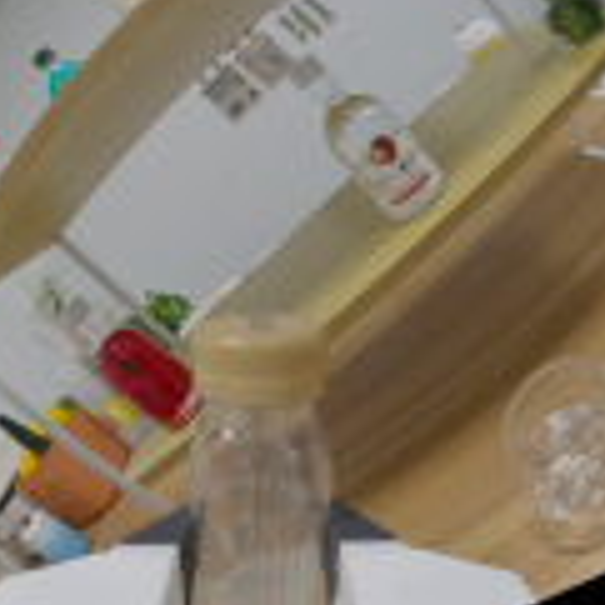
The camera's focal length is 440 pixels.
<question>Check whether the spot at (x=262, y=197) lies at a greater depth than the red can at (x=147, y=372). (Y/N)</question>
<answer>Y</answer>
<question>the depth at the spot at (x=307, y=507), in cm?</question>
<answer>Estimated at 10.2cm.</answer>
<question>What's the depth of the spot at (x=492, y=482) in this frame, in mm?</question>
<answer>Depth: 249mm.</answer>
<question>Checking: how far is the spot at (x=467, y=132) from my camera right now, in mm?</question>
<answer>Around 249mm.</answer>
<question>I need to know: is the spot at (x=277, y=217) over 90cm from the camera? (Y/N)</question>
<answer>Y</answer>
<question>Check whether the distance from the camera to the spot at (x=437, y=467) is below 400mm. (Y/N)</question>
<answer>Y</answer>
